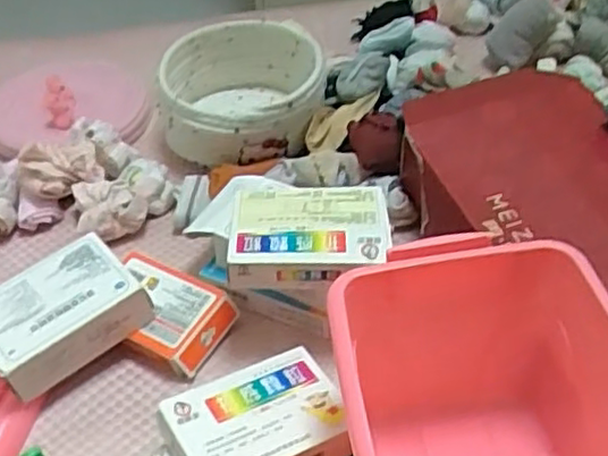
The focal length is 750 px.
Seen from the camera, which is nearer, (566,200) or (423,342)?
(423,342)

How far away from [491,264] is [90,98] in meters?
0.650

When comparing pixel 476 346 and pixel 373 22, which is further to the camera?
pixel 373 22

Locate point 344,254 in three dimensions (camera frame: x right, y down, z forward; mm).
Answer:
(34, 22, 632)

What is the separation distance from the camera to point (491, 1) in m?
1.085

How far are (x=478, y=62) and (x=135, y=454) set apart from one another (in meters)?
0.676

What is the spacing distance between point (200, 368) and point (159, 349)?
0.040 m

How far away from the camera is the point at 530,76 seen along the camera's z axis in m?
0.861

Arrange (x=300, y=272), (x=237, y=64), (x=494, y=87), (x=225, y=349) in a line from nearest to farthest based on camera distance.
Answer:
(x=300, y=272) < (x=225, y=349) < (x=494, y=87) < (x=237, y=64)

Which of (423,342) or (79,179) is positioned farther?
(79,179)

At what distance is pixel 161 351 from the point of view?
2.219 feet

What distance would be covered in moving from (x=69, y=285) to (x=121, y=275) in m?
0.047

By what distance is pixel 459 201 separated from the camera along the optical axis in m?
0.699

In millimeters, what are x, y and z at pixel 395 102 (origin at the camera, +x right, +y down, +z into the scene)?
(109, -150, 906)

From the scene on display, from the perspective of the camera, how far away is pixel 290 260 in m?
0.630

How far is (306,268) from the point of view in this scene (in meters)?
0.632

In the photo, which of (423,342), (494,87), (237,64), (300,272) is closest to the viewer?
(423,342)

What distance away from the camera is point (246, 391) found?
0.616 meters

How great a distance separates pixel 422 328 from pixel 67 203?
46.1 cm

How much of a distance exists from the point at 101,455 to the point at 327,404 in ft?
0.662

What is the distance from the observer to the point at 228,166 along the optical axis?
0.829 m

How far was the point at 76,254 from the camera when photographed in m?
0.703

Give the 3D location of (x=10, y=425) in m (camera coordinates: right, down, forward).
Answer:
(-0.253, 0.171, 0.649)
